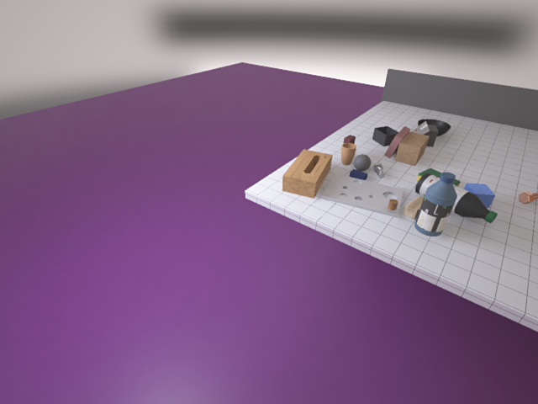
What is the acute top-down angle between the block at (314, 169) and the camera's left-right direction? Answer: 67°
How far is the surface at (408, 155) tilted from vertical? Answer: 0°
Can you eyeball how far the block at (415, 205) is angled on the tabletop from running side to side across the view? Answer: 42°
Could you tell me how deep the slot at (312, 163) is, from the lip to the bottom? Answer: 4 cm
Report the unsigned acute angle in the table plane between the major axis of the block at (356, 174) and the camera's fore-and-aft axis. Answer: 51°
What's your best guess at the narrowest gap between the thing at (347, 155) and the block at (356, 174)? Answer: 5 cm
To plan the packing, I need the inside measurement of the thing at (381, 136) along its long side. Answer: 7 cm
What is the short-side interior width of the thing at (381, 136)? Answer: 6 cm
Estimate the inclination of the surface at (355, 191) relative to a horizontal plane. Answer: 0°
